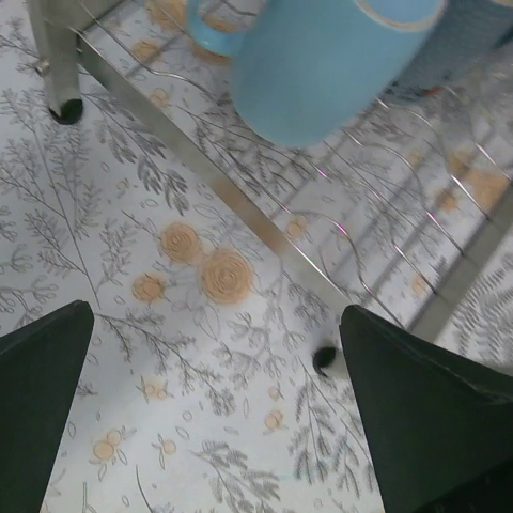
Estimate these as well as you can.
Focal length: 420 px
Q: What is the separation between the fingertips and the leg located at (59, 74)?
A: about 17.0 cm
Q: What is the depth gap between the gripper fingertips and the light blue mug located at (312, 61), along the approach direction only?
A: about 11.5 cm
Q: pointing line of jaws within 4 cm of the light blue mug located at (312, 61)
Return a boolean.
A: false
